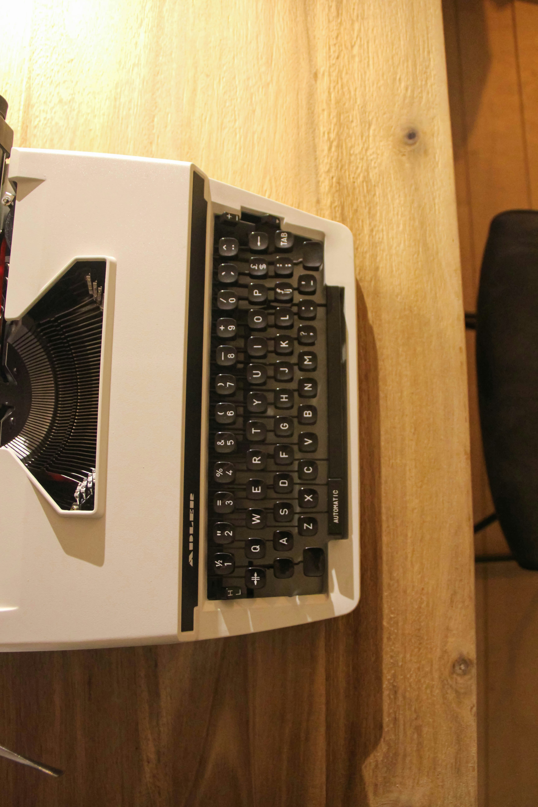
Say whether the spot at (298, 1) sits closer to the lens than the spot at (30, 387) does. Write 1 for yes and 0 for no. 0
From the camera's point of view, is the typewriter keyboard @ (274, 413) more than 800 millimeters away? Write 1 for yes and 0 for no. 0
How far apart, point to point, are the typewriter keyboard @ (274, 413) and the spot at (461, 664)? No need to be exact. 214 millimeters
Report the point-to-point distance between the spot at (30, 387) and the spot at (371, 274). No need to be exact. 252 millimeters
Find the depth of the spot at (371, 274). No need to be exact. 439 millimeters
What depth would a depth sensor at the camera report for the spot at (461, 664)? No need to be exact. 400 millimeters
